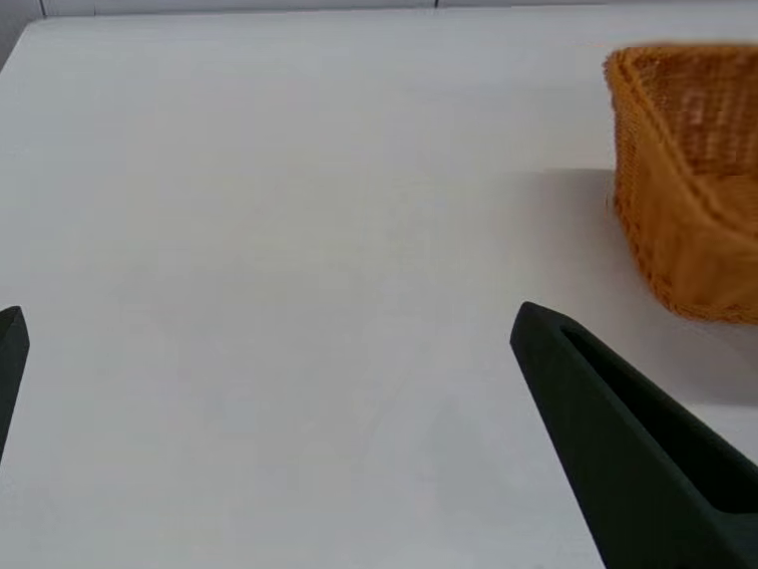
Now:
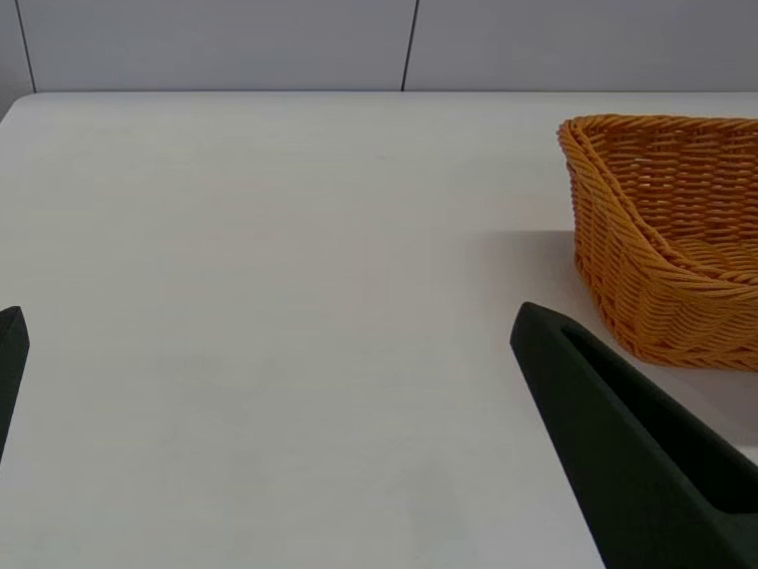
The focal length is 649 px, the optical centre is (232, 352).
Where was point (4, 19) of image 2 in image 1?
out of view
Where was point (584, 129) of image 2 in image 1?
[633, 62]
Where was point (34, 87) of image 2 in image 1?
[44, 10]
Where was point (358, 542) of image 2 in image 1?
[376, 507]
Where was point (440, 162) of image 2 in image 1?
[474, 91]
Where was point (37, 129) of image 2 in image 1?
[49, 61]
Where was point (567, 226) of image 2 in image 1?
[608, 165]
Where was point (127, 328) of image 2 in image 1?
[147, 283]
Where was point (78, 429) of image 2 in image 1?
[100, 390]
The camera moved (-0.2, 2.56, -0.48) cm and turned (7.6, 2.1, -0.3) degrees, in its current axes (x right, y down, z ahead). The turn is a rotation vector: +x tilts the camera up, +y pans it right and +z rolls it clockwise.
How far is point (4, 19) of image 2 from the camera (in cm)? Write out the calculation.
In image 1: out of view, so can't triangulate
Depth by eye ≈ 63.4 cm
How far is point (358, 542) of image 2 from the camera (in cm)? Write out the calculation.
In image 1: (376, 507)
Lens distortion: small
Corrected for the turn = (376, 507) rotated by (-7.6, -2.1, 0.3) degrees = (356, 601)
Disparity in y = 601 - 542 = 59 px
Pixels from centre = 601 - 352 = 249 px
Depth = (focal length * move down - pixels from centre * move ahead) / disparity = (649 * 2.56 - 249 * (-0.48)) / 59 = (1661.44 - (-119.52)) / 59 = 1780.96 / 59 = 30.2 cm
